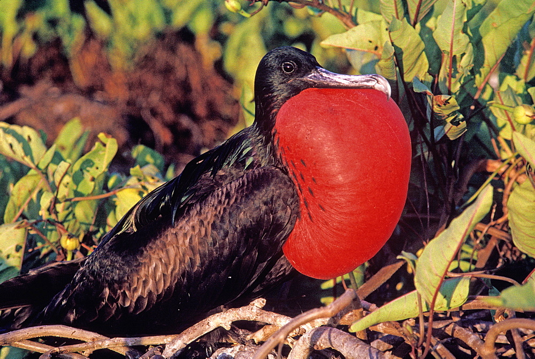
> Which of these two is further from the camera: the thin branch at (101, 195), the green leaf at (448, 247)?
The thin branch is more distant.
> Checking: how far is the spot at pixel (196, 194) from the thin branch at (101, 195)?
Roughly 23.1 centimeters.
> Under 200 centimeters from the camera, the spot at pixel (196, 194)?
yes
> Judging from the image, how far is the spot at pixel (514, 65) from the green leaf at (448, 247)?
My estimate is 42.5 centimeters.
